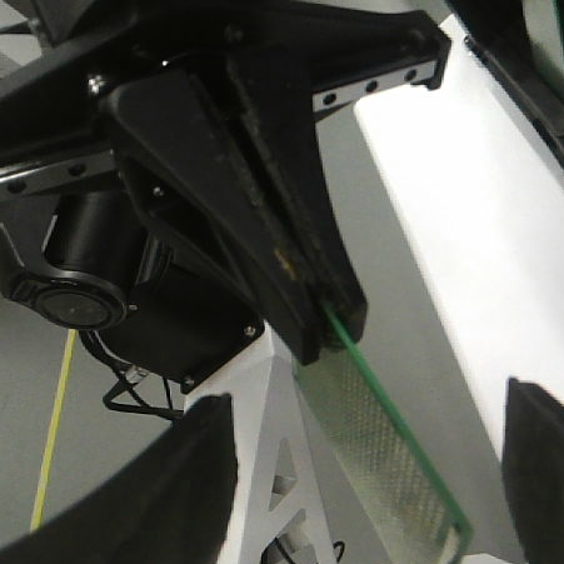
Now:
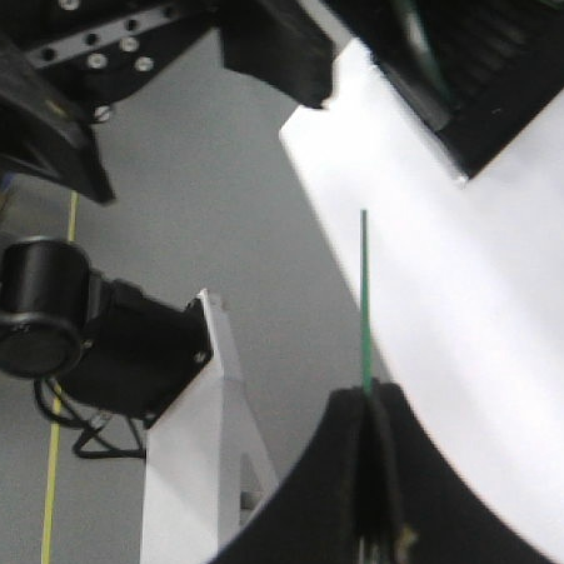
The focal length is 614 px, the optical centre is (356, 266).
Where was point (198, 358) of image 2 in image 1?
[248, 331]
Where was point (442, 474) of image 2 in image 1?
on the gripper
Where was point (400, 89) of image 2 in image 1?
[505, 83]
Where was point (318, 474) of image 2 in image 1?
on the gripper
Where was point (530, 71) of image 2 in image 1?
out of view
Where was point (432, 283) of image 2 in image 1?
[525, 300]
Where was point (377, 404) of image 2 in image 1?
on the gripper
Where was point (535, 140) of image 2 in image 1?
out of view
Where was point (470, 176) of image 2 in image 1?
out of view
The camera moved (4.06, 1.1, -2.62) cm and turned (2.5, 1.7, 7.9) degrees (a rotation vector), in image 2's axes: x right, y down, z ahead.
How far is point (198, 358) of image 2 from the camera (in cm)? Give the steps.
Same point in image 1: (248, 331)
Lens distortion: small
Without the rotation = (248, 331) rotated by (-2.5, -1.7, -7.9) degrees = (240, 374)
Disparity in x = 240 - 198 = 42 px
Pixels from centre = 240 - 356 = -116 px
Depth = (focal length · move right - pixels from centre · move ahead) / disparity = (614 · 4.06 - (-116) · (-2.62)) / 42 = (2492.84 - 303.92) / 42 = 2188.92 / 42 = 52.1 cm
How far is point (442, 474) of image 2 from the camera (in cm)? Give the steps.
Same point in image 1: it moves with the camera, so can't triangulate
Depth by eye ≈ 8.2 cm
